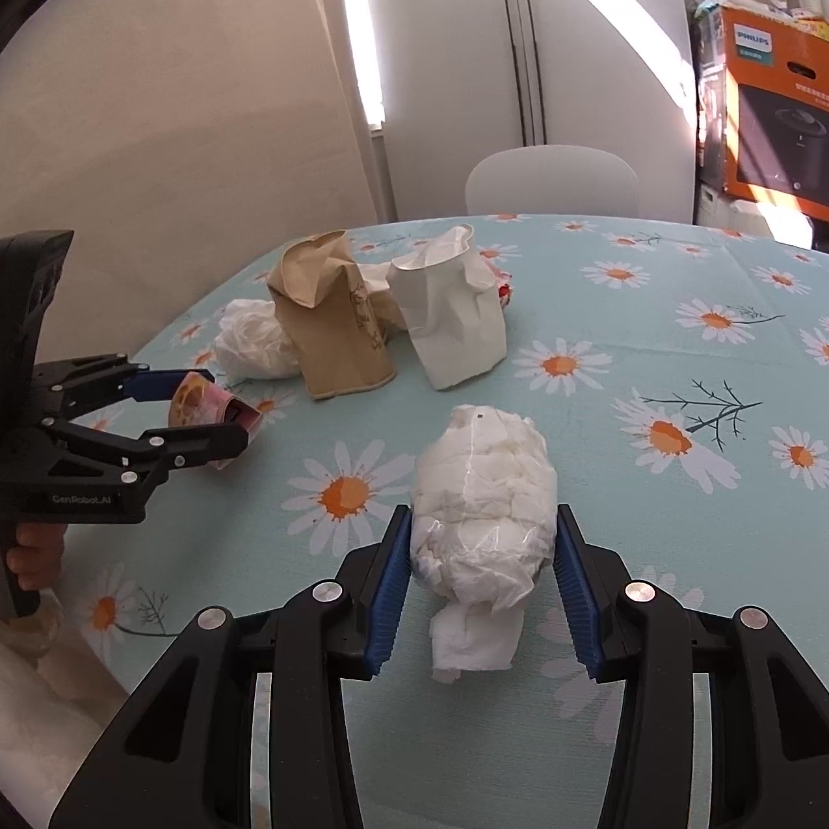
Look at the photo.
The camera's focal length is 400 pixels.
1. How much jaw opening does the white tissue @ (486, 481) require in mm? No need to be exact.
38 millimeters, roughly.
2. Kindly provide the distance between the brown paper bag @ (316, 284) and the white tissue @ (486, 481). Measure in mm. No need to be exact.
152 millimeters
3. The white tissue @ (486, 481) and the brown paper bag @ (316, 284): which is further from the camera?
The brown paper bag, I'd say.
